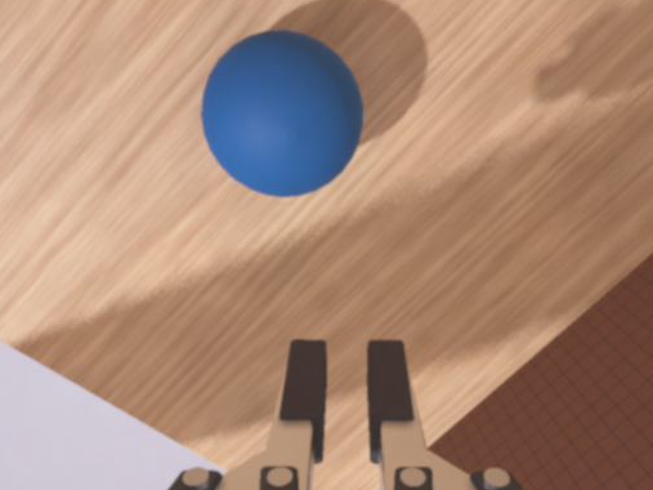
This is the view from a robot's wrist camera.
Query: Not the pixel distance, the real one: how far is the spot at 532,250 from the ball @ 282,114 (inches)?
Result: My estimate is 6.9 inches.
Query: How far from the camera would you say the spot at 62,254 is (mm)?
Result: Depth: 291 millimeters.
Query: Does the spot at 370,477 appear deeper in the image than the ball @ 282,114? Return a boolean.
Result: true
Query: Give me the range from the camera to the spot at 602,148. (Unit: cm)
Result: Around 31.1 centimeters.
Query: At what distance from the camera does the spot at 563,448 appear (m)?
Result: Approximately 0.459 meters.
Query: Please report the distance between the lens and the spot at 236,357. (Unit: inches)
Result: Estimated at 12.9 inches.
